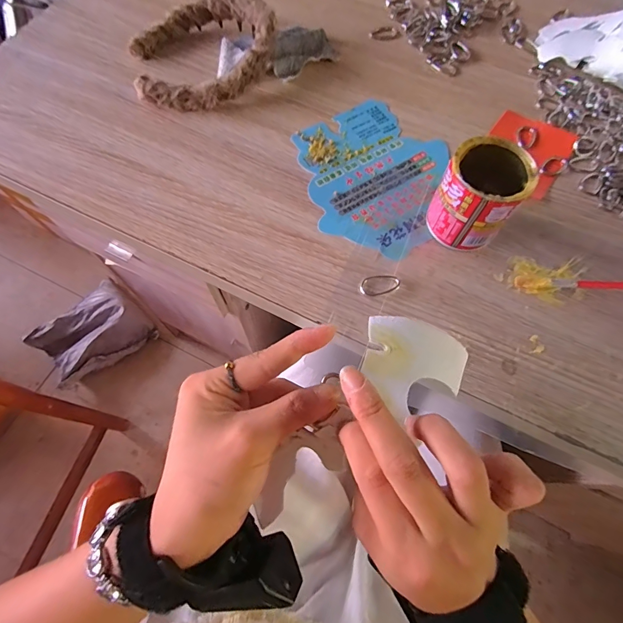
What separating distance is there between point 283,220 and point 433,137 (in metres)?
0.186

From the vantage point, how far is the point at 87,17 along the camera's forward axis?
0.451m

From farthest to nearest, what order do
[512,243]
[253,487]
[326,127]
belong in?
1. [326,127]
2. [512,243]
3. [253,487]

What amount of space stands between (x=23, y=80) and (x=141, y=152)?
176 mm

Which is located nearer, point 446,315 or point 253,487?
point 253,487

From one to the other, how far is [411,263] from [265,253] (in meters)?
0.130

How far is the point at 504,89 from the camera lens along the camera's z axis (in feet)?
1.393

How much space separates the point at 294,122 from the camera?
39.6 centimetres

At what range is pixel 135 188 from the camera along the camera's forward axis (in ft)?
1.166

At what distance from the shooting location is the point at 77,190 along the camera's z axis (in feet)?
1.147

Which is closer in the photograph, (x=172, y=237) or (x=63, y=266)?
(x=172, y=237)

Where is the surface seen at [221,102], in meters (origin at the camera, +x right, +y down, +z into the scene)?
(-0.094, -0.217, 0.393)

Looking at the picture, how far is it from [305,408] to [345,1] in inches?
20.74

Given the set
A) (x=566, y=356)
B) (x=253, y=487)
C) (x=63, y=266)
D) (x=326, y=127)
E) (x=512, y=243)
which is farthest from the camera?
(x=63, y=266)

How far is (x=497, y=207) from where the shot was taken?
285 millimetres

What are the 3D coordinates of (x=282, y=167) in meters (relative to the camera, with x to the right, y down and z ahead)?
(-0.028, -0.142, 0.372)

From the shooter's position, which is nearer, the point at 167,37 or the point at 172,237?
the point at 172,237

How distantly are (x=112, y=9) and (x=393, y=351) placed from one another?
0.534 m

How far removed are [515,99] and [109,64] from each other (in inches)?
17.95

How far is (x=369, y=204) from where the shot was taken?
0.358m

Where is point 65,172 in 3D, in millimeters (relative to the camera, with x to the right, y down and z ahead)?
(-234, -133, 360)

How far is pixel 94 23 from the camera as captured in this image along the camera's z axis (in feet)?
1.470

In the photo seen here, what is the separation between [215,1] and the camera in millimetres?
421
